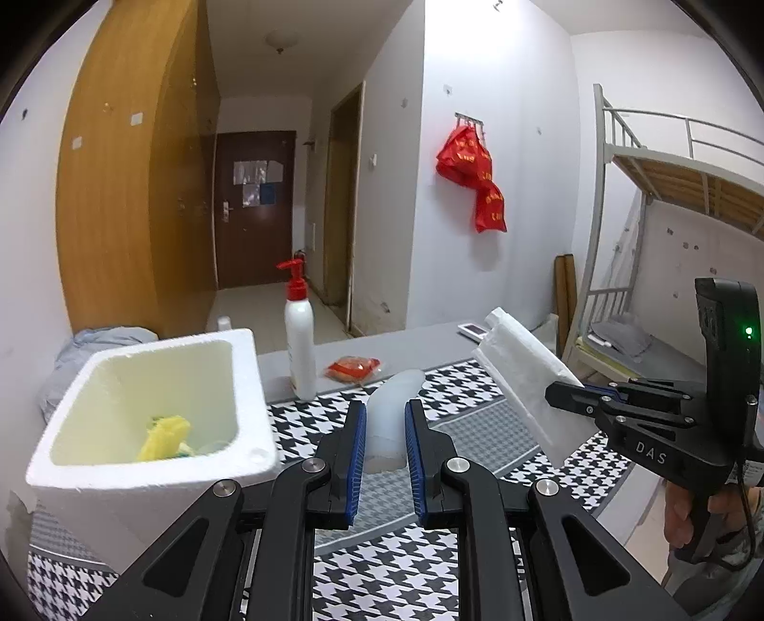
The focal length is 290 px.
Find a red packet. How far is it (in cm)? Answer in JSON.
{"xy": [354, 369], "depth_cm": 46.8}
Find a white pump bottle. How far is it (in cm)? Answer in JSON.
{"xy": [300, 349], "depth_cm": 38.1}
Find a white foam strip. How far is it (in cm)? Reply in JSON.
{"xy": [390, 421], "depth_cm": 11.9}
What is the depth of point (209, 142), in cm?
224.5
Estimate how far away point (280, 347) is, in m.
2.136
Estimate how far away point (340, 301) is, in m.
3.002
